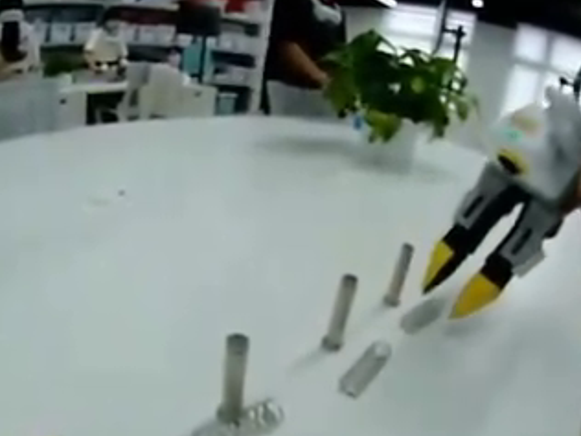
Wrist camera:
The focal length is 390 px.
What depth would a depth sensor at the camera report for the point at (486,343)? Answer: 301 mm
ok so the point at (530,201) and the point at (576,28), which one is further away from the camera in this shot Answer: the point at (576,28)
Give me the range from the camera to the point at (381,414). Answer: 217 mm
What's the distance from my viewpoint to the point at (414,22)? Answer: 4597 mm
What's the z-distance of the point at (333,396) from the camera? Answer: 229 mm
How far away does the point at (159,322) sit from the point where this was shot? Answer: 273 mm
